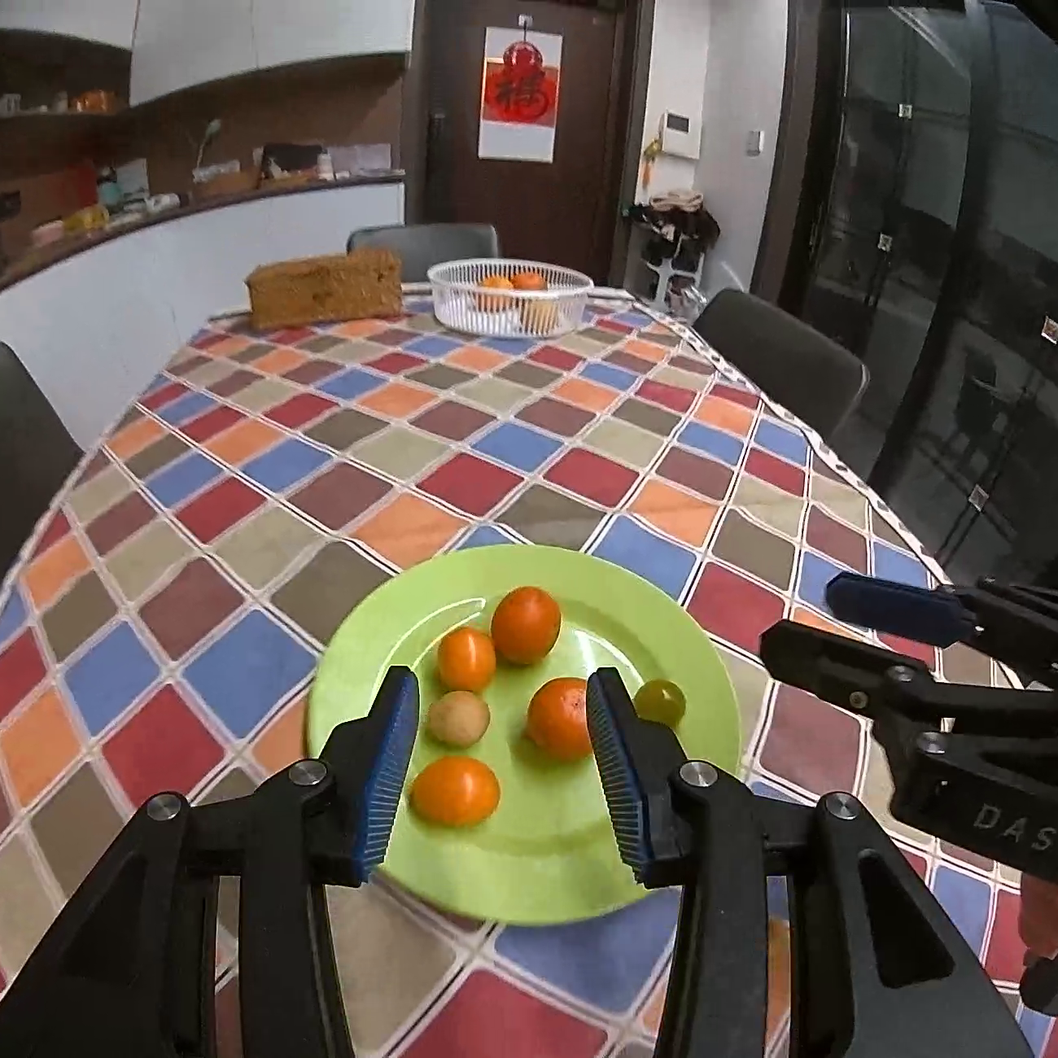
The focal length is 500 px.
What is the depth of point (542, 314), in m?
0.669
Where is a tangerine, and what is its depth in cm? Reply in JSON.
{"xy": [528, 618], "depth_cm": 25.7}
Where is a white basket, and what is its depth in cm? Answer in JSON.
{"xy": [465, 306], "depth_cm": 67.4}
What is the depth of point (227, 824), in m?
0.067
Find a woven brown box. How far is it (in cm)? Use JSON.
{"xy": [356, 284], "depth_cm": 69.1}
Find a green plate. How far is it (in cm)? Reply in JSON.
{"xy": [541, 861], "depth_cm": 18.8}
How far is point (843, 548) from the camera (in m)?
0.380
